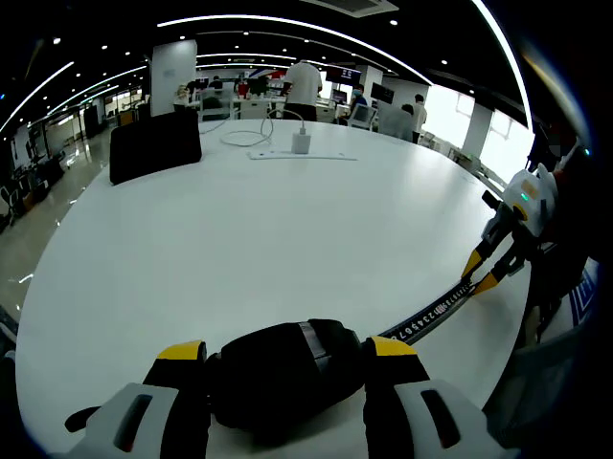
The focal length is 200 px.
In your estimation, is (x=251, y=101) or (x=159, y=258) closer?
(x=159, y=258)

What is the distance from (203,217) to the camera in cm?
25.3

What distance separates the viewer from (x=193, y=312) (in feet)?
0.514

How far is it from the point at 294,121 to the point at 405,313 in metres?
0.983

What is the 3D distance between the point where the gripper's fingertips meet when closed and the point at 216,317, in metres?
0.082

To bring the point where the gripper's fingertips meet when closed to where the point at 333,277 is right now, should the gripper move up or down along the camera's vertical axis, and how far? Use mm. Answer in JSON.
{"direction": "up", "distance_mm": 22}

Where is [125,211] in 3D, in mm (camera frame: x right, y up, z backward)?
(-272, 49, -243)

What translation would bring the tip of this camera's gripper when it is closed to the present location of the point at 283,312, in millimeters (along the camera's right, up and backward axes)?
(-14, -3, -55)

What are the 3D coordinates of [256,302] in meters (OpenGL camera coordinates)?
(-0.034, -0.054, -0.175)

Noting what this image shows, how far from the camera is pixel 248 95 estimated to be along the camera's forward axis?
8.981ft

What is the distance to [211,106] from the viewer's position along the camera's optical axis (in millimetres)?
2221

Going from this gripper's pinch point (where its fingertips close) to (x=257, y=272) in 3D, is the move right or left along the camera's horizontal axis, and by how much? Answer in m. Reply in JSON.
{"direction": "left", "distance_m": 0.041}

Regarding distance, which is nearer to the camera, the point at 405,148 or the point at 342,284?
the point at 342,284

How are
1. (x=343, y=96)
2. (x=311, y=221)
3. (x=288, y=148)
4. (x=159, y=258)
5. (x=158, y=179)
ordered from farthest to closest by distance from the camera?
(x=343, y=96) → (x=288, y=148) → (x=158, y=179) → (x=311, y=221) → (x=159, y=258)

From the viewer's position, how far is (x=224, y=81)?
13.661ft

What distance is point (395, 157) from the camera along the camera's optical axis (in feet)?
2.189

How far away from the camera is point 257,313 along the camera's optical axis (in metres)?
0.167

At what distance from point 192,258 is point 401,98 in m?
6.602

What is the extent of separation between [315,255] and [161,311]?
0.171 m

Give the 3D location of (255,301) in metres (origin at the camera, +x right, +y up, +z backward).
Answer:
(-0.035, -0.053, -0.175)

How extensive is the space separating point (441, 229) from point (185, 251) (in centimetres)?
42.0

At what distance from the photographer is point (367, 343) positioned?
100mm

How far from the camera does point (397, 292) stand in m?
0.200

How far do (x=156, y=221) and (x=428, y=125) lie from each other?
5922 mm

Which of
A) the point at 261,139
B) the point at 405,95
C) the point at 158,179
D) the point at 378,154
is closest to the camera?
the point at 158,179

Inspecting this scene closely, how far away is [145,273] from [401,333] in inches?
10.48

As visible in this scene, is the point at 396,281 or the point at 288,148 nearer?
the point at 396,281
